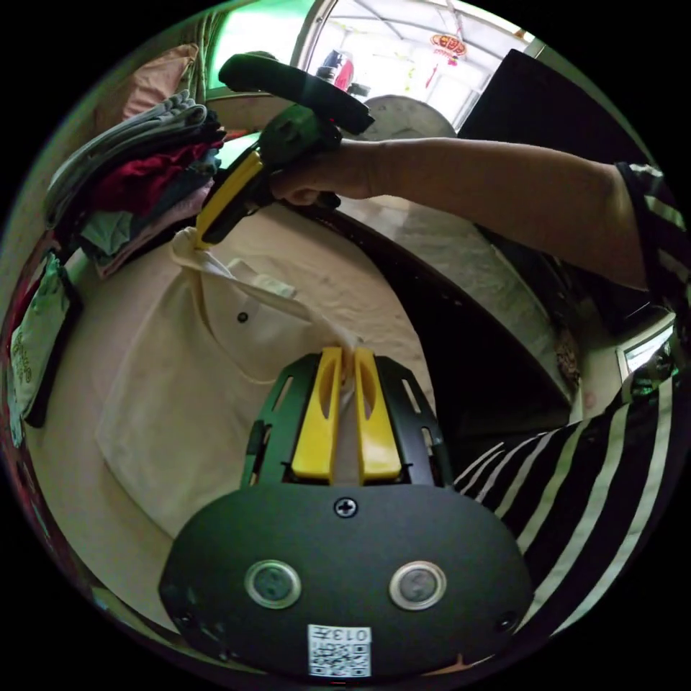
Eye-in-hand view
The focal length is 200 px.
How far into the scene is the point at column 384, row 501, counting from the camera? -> 4.6 cm
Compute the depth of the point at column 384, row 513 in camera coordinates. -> 4.3 cm
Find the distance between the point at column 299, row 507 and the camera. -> 4.4 cm
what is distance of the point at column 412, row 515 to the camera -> 4.2 cm
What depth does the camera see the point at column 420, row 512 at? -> 4.2 cm
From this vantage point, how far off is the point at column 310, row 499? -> 4.6 cm
